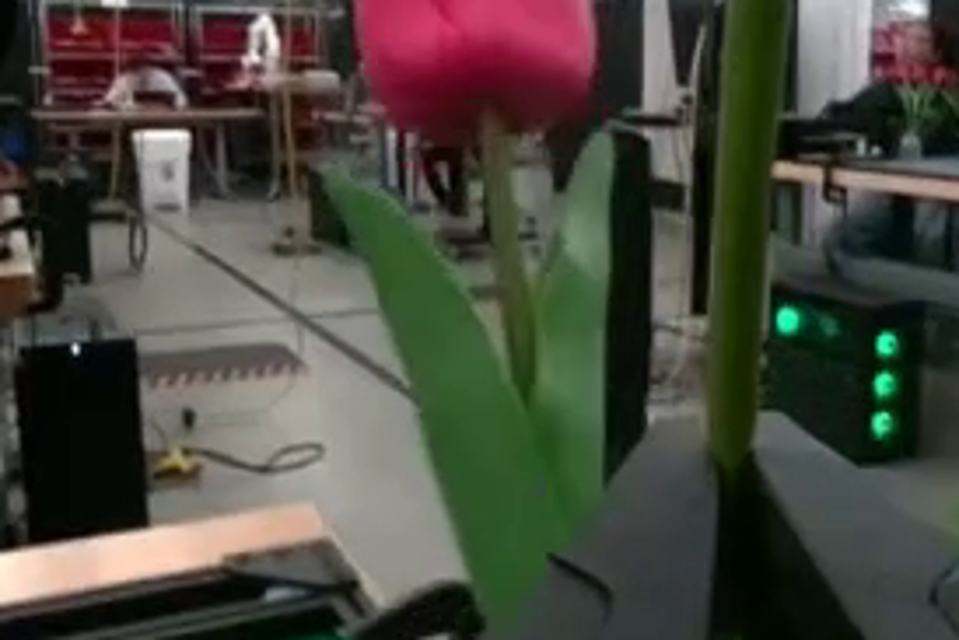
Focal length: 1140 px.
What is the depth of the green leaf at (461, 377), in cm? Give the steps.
Real size ≈ 1.4 cm
Edge pixels: (413, 396), (498, 364)
Size in pixels = √((498 − 413)² + (396 − 364)²) = 91 px
Distance = focal length × real size ÷ size in pixels = 1140 × 1.4 ÷ 91 = 17.5 cm
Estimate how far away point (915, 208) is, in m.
3.70
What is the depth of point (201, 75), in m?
5.70
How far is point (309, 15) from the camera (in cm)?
575.5
